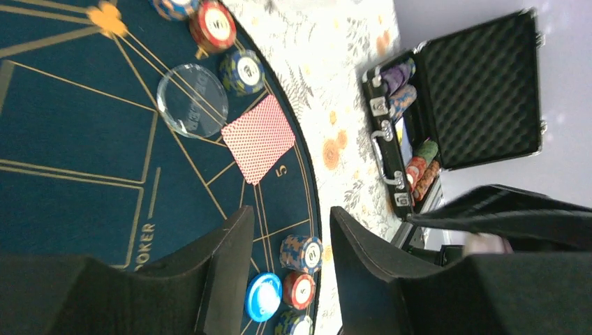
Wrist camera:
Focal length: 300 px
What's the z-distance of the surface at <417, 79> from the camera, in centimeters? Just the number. 62.7
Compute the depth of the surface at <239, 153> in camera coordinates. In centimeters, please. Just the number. 30.3
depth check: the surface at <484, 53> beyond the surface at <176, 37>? Yes
